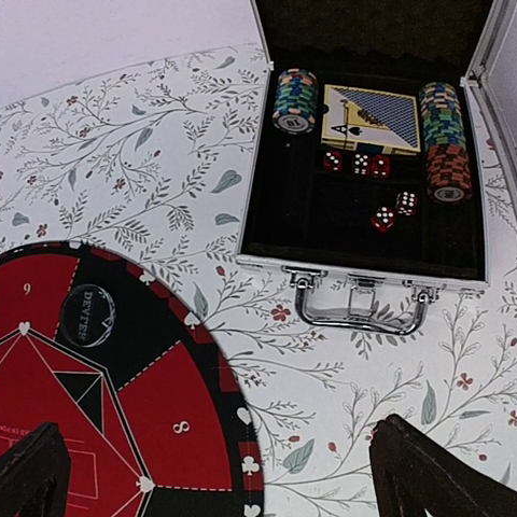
Q1. In this wrist-cam shot, is the case located at [307, 231] on the left or the right side of the fingers?
A1. right

Q2. Going 500 mm along the direction the fingers point: short of the case located at [307, 231] still? Reply YES or NO.
A2. NO

